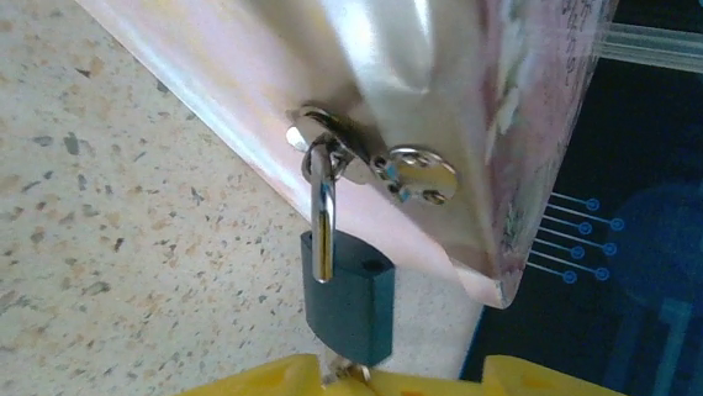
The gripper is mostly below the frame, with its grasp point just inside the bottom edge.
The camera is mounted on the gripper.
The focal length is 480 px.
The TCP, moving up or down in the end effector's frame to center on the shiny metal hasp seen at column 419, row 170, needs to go 3.6 cm up.
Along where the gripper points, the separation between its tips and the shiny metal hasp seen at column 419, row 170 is 1.9 cm.
